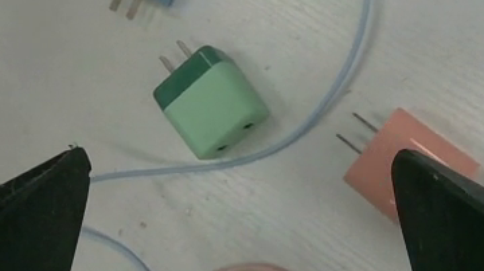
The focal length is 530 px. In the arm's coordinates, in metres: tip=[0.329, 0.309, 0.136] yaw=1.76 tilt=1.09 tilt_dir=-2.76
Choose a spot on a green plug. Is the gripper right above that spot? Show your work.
Green plug: pixel (205, 98)
Where the gripper would land: (328, 175)
Error right in the image ~ -0.054 m
Error up in the image ~ 0.037 m
Image right, in the arm's axes = (cos(yaw), sin(yaw)) = (cos(1.76), sin(1.76)) = (-0.188, 0.982)
Image up, in the arm's axes = (-sin(yaw), cos(yaw)) = (-0.982, -0.188)
Move = error right * image right + error up * image up = -0.054 * (-0.188, 0.982) + 0.037 * (-0.982, -0.188) = (-0.026, -0.060) m
New position = tip + move = (0.329, 0.309) + (-0.026, -0.060) = (0.303, 0.249) m
Length of the move = sqrt((-0.026)**2 + (-0.060)**2) = 0.065 m
Lined up (within 0.02 m)? 0.065 >= 0.02, so no
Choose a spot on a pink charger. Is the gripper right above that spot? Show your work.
Pink charger: pixel (402, 132)
Where the gripper would land: (328, 175)
Error right in the image ~ 0.038 m
Error up in the image ~ 0.017 m
Image right, in the arm's axes = (cos(yaw), sin(yaw)) = (cos(1.76), sin(1.76)) = (-0.188, 0.982)
Image up, in the arm's axes = (-sin(yaw), cos(yaw)) = (-0.982, -0.188)
Move = error right * image right + error up * image up = 0.038 * (-0.188, 0.982) + 0.017 * (-0.982, -0.188) = (-0.024, 0.034) m
New position = tip + move = (0.329, 0.309) + (-0.024, 0.034) = (0.305, 0.343) m
Length of the move = sqrt((-0.024)**2 + 0.034**2) = 0.042 m
Lined up (within 0.02 m)? 0.042 >= 0.02, so no
